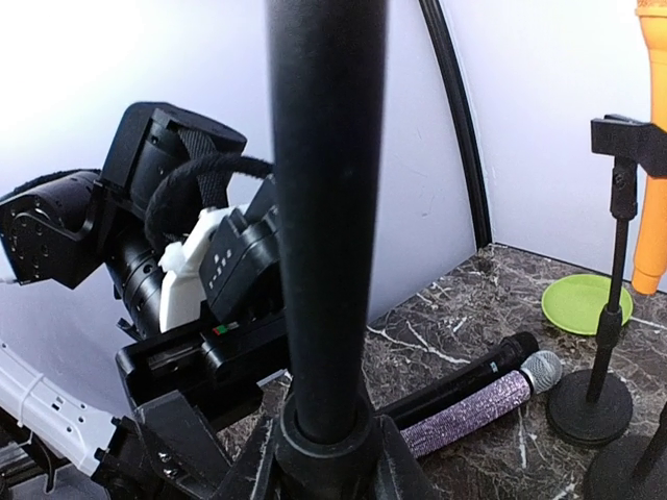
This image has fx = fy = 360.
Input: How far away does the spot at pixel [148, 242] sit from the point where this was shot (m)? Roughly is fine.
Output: It's roughly 0.18 meters from the lens.
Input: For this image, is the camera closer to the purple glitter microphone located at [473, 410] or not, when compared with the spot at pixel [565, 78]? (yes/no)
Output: yes
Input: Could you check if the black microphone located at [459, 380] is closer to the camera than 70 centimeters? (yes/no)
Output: yes
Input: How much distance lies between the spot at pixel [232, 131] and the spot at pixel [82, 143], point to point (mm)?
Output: They're about 370 millimeters apart.
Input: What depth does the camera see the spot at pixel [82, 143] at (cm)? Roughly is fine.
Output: Approximately 40 centimeters.
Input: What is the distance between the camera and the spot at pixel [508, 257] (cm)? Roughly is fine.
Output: It's about 65 centimeters away.
